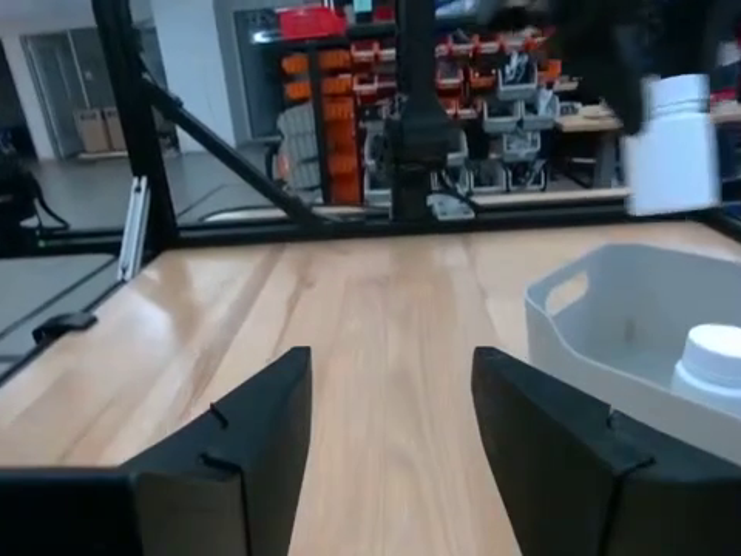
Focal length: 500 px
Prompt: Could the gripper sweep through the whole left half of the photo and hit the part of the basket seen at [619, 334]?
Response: no

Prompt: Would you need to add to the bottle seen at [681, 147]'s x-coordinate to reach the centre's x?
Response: no

